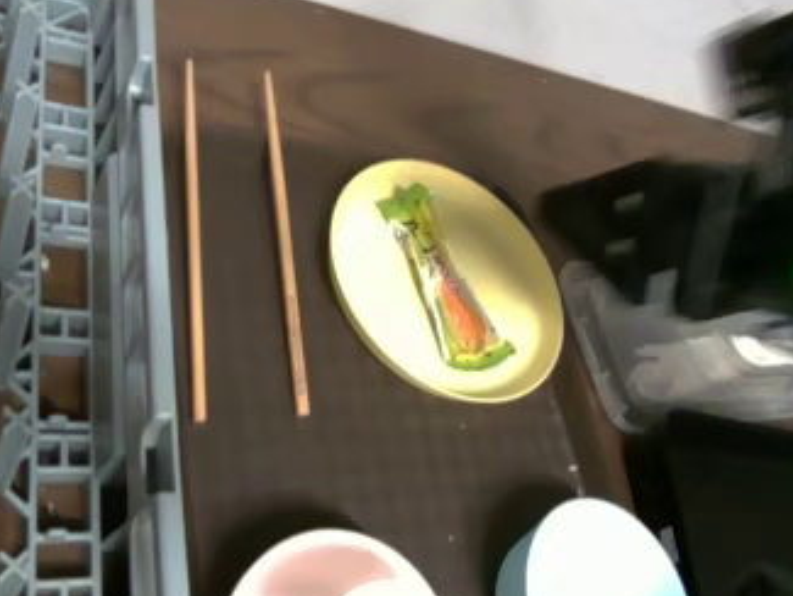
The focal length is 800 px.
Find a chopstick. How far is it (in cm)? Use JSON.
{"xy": [274, 142], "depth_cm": 51.6}
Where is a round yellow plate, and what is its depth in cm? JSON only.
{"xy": [496, 255], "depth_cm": 58.2}
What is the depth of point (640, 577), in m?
0.478
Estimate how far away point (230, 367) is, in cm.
44.6
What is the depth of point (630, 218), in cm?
35.6
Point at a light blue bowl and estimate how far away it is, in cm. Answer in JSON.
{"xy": [594, 550], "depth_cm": 47.8}
